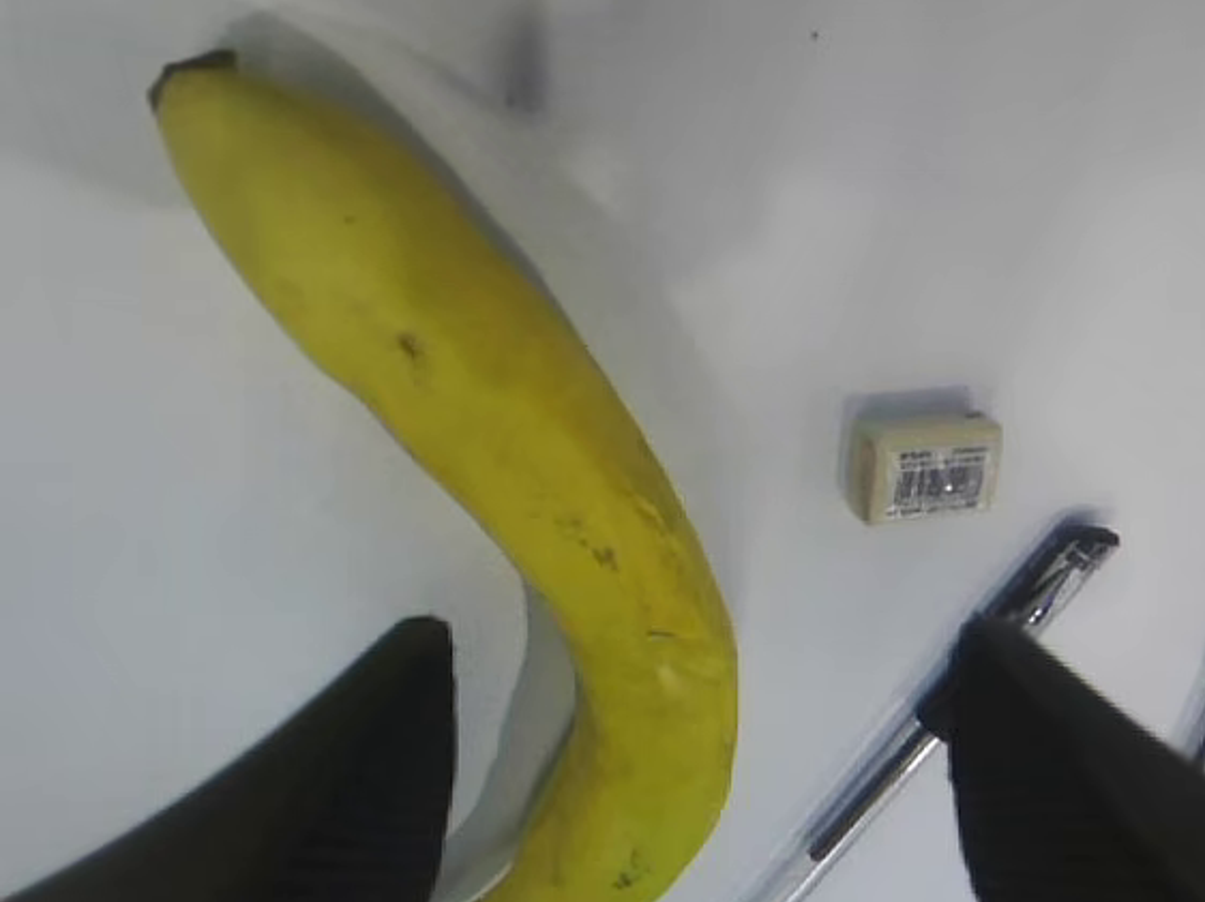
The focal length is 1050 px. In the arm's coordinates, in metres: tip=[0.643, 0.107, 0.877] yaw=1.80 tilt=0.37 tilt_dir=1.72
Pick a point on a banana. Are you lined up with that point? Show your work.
Banana: pixel (378, 273)
Where the gripper would land: (577, 480)
Error right in the picture ≈ -0.028 m
Error up in the picture ≈ 0.035 m
Picture right, in the arm's axes = (cos(yaw), sin(yaw)) = (cos(1.80), sin(1.80)) = (-0.227, 0.974)
Picture up, in the arm's axes = (-sin(yaw), cos(yaw)) = (-0.974, -0.227)
Move = error right × picture right + error up × picture up = -0.028 × (-0.227, 0.974) + 0.035 × (-0.974, -0.227) = (-0.028, -0.035) m
Target = tip + move = (0.643, 0.107) + (-0.028, -0.035) = (0.615, 0.072) m
Length of the move = √((-0.028)² + (-0.035)²) = 0.045 m
Lined up (within 0.02 m)? 0.045 ≥ 0.02, so no
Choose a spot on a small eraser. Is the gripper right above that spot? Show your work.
Small eraser: pixel (912, 465)
Where the gripper would land: (577, 480)
Error right in the picture ≈ 0.079 m
Error up in the picture ≈ -0.022 m
Picture right, in the arm's axes = (cos(yaw), sin(yaw)) = (cos(1.80), sin(1.80)) = (-0.227, 0.974)
Picture up, in the arm's axes = (-sin(yaw), cos(yaw)) = (-0.974, -0.227)
Move = error right × picture right + error up × picture up = 0.079 × (-0.227, 0.974) + (-0.022) × (-0.974, -0.227) = (0.003, 0.082) m
Target = tip + move = (0.643, 0.107) + (0.003, 0.082) = (0.646, 0.189) m
Length of the move = √(0.003² + 0.082²) = 0.082 m
Lined up (within 0.02 m)? 0.082 ≥ 0.02, so no
